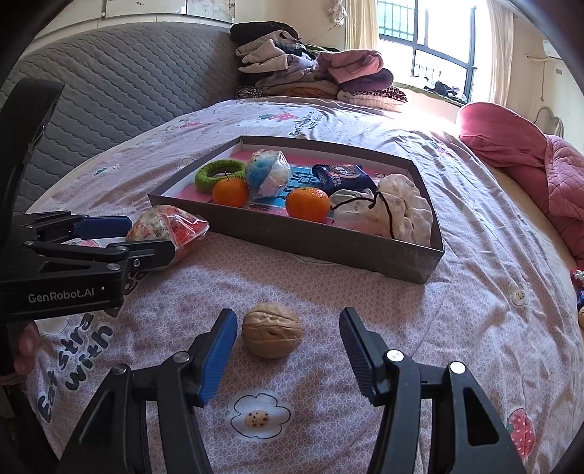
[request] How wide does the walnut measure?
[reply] 3.5 centimeters or so.
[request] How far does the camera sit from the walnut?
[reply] Approximately 11.3 centimeters.
